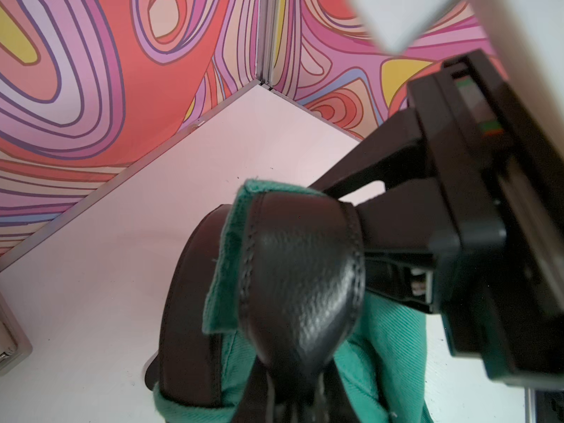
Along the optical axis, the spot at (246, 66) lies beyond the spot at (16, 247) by 24.6 cm.
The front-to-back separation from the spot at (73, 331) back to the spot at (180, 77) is 15.5 cm.
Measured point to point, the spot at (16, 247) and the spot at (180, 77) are 36.4 cm apart.
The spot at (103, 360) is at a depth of 29.7 cm.
